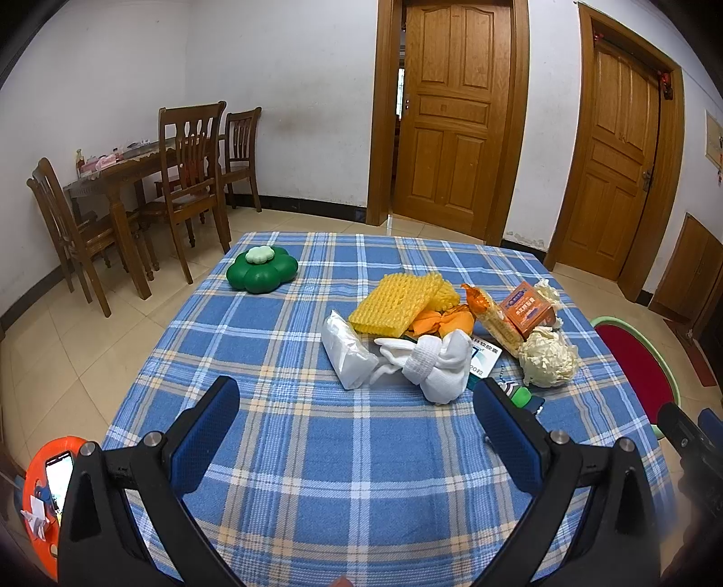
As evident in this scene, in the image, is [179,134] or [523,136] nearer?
[179,134]

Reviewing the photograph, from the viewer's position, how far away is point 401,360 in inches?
8.45

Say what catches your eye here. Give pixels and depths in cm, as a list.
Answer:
- blue plaid cloth (289,452): 17.8 cm

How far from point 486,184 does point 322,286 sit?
6.035ft

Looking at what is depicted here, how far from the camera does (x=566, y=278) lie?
1557 mm

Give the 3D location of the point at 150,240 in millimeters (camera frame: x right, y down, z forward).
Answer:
(-1282, -358, 1342)

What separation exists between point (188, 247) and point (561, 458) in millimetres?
2109

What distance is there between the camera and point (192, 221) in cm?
209.8

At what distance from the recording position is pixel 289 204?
219.1 cm

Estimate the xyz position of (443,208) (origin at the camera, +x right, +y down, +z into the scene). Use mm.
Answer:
(654, -692, 1983)

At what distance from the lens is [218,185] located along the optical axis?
1.339 metres

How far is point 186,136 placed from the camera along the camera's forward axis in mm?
999

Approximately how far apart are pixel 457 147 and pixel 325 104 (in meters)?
0.989

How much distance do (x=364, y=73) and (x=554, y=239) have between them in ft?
5.557

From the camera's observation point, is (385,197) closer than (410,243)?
No

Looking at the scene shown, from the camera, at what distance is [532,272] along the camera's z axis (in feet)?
1.362

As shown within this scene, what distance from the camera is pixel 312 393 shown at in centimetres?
22.4

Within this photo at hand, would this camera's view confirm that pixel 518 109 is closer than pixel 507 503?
No
